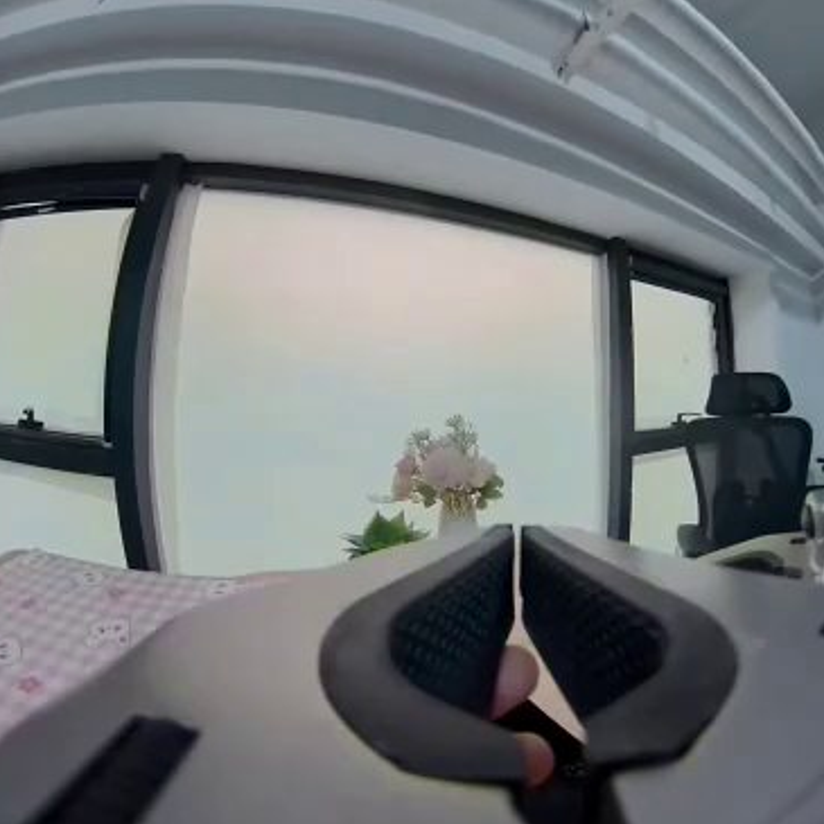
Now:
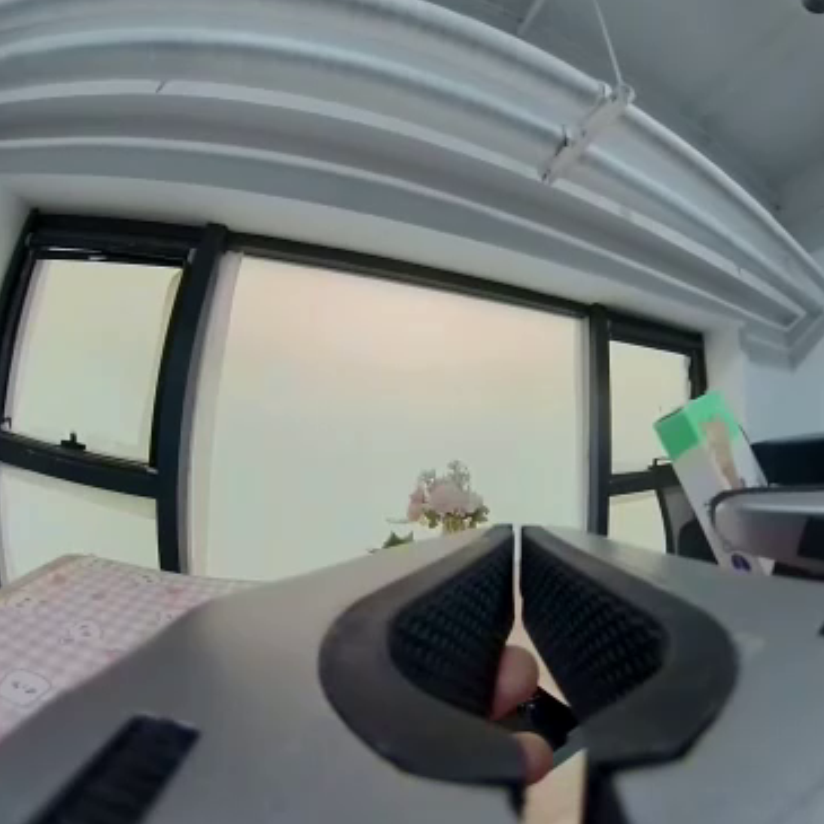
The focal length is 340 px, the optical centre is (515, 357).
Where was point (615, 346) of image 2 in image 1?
[637, 287]
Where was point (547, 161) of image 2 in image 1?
[564, 50]
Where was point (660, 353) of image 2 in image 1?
[684, 297]
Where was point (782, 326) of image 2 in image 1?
[808, 275]
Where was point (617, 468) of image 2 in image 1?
[641, 424]
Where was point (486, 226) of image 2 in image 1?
[489, 136]
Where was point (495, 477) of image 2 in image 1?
[505, 437]
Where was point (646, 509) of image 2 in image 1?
[675, 468]
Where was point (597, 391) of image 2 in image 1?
[617, 339]
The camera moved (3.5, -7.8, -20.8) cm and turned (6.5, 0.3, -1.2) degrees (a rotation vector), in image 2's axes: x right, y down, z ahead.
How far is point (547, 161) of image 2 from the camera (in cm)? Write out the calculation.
Same point in image 1: (564, 50)
Lens distortion: too large to triangulate
Depth by eye: about 102.5 cm
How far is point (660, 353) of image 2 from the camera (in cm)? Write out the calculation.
Same point in image 1: (684, 297)
Lens distortion: too large to triangulate
Depth by eye: about 193.9 cm
